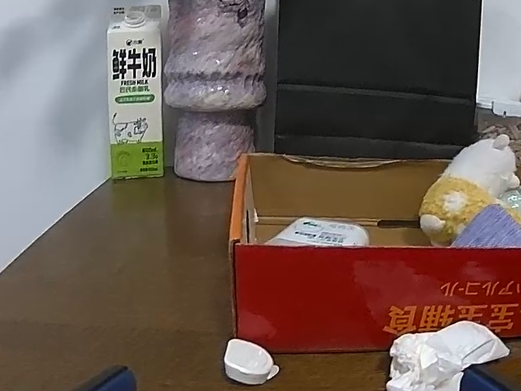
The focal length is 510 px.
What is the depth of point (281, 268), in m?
0.272
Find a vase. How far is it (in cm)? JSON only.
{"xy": [214, 87], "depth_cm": 59.3}
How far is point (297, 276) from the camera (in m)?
0.274
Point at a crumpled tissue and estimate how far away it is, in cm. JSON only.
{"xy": [439, 356], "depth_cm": 26.2}
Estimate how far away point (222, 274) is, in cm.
39.7
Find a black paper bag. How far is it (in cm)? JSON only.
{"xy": [375, 43], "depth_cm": 58.7}
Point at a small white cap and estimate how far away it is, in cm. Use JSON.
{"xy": [247, 362], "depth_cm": 26.8}
